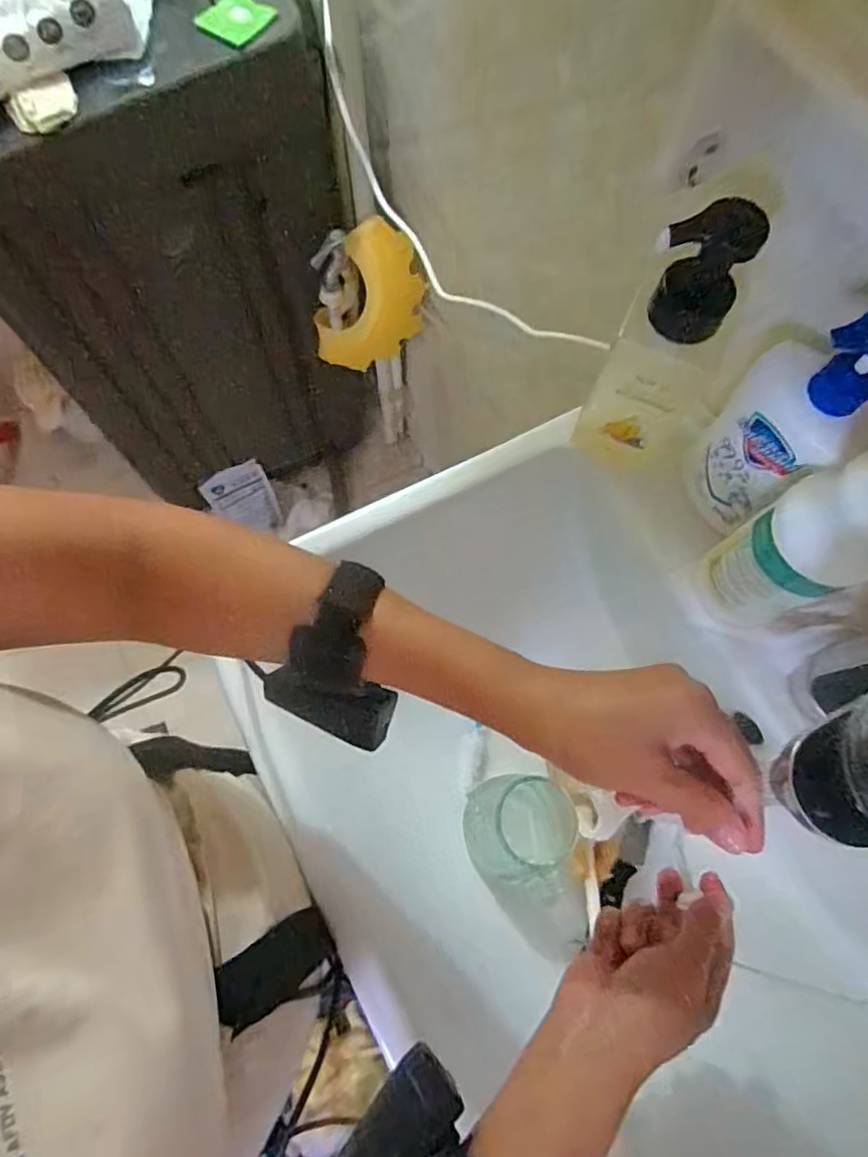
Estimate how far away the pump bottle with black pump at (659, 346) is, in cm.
40.7
